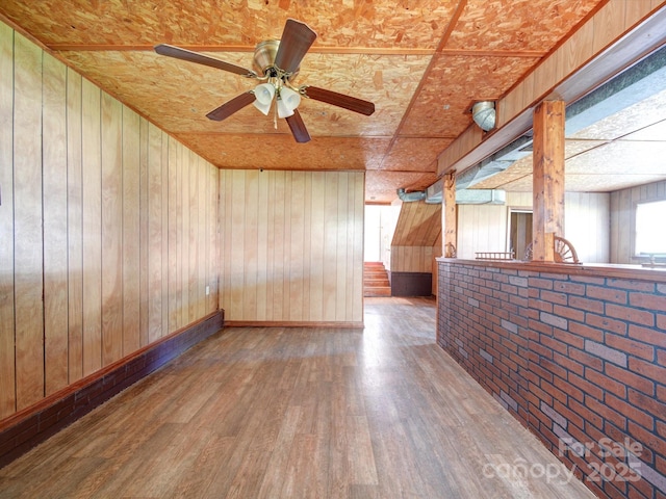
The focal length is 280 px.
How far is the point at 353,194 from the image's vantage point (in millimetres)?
4152

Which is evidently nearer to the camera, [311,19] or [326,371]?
[311,19]

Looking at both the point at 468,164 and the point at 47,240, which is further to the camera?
the point at 468,164

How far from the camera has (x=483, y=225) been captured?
5.84 metres

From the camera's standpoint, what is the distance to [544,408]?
1.67m

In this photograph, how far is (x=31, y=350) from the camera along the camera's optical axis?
1628 mm

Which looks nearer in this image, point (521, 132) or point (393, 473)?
point (393, 473)

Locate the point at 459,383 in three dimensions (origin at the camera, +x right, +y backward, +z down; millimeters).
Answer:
(1100, -2402, 1164)

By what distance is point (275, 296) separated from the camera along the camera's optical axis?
4184 mm

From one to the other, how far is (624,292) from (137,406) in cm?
301

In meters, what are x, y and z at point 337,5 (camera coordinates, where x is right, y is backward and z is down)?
(0.02, -1.37, -1.21)

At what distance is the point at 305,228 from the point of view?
417 centimetres

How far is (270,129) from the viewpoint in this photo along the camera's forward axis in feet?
8.98

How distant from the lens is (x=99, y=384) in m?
2.04

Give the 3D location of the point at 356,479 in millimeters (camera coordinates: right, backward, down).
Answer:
(117, -1379, 1152)

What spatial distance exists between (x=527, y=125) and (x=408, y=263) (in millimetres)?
5015

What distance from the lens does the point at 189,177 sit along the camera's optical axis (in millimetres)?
3350

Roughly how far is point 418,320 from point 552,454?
3.03 m

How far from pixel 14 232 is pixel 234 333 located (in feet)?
8.80

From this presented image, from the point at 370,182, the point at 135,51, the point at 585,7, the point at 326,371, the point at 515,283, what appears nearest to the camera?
the point at 585,7

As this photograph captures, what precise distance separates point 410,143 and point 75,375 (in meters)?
3.53

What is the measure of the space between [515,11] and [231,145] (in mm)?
2785

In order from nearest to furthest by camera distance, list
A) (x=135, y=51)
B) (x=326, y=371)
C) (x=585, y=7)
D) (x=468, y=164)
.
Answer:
1. (x=585, y=7)
2. (x=135, y=51)
3. (x=326, y=371)
4. (x=468, y=164)
